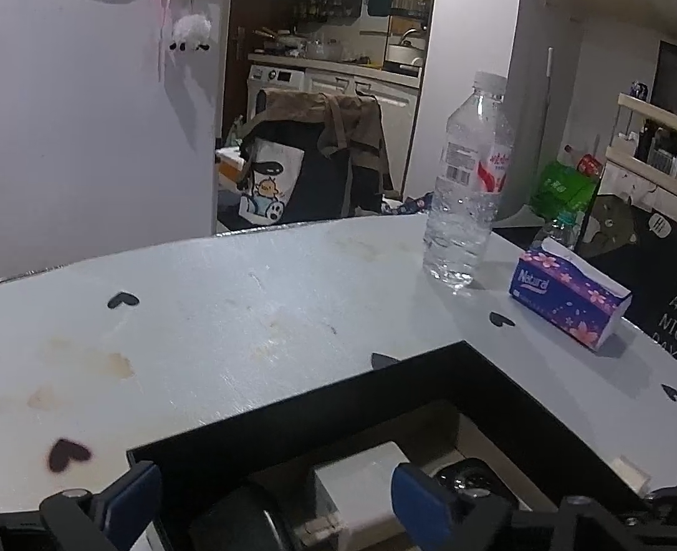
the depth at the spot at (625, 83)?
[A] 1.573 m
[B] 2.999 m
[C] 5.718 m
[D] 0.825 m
A
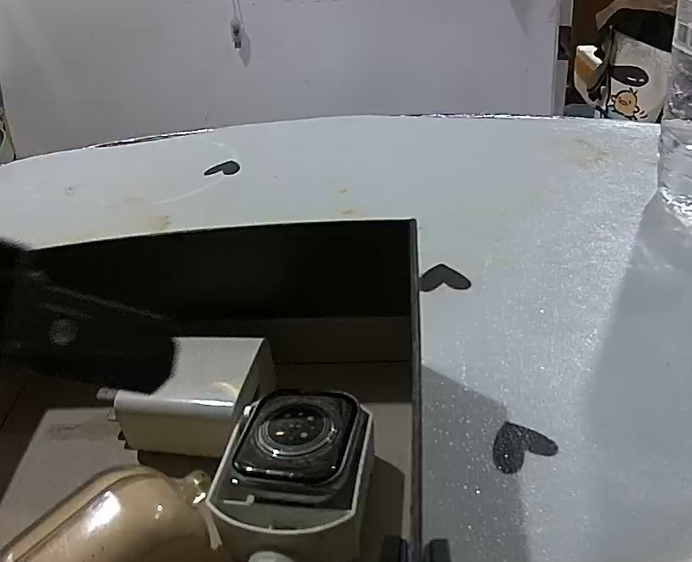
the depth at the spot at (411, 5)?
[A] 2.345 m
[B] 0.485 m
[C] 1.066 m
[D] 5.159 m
C
